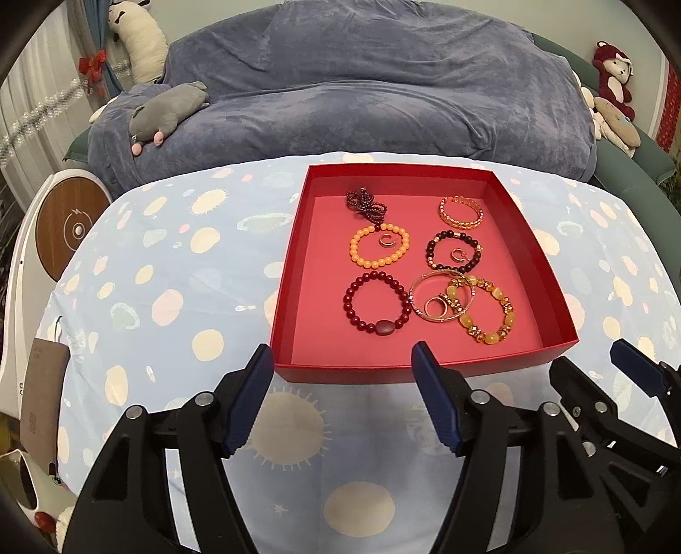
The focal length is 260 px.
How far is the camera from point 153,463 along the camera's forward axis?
46 mm

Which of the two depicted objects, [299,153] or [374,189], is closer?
[374,189]

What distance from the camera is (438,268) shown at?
0.809ft

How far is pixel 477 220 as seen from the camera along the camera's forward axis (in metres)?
0.279

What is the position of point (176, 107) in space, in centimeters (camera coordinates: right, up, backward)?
(-67.2, 69.1, -74.5)

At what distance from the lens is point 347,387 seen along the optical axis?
0.190 m

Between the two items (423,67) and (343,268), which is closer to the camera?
(343,268)

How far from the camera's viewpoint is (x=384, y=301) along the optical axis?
234 millimetres

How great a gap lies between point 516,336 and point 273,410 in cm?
22.0

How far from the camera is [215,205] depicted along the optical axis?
35.0 centimetres

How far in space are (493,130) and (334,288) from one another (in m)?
0.837

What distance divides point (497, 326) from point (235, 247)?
0.959ft

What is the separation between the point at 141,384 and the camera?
18.9 cm

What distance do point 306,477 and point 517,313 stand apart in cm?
23.5

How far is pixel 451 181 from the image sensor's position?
0.301m

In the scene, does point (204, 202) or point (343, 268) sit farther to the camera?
point (204, 202)

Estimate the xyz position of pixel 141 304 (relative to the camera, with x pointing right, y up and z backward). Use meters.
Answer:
(-0.241, -0.034, -0.248)
